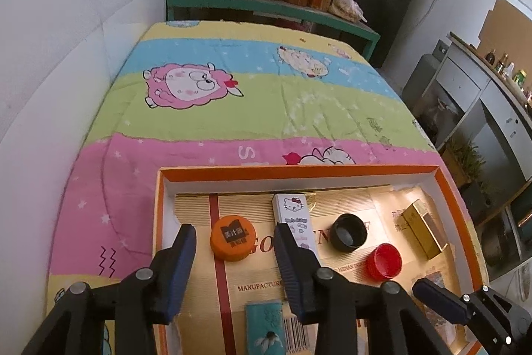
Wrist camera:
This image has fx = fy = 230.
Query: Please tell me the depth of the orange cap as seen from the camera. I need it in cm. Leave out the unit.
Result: 14.4
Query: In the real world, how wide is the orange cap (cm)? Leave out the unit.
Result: 2.9
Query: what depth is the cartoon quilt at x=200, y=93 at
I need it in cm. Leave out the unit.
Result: 25.3
